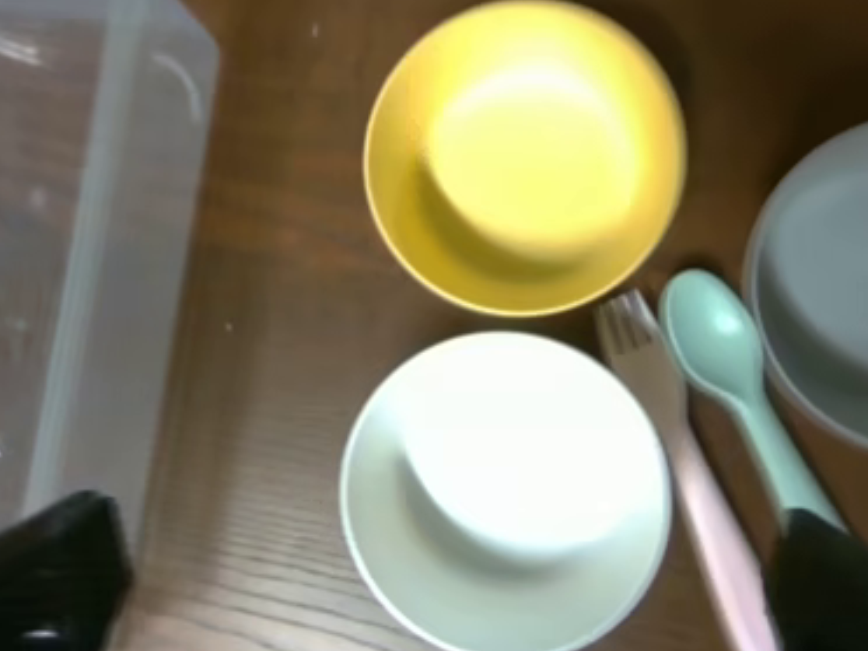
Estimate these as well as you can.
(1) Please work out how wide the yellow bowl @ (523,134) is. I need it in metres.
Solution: 0.121 m.
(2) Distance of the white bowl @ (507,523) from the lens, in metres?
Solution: 0.321 m.
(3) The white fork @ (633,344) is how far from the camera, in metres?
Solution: 0.317 m.
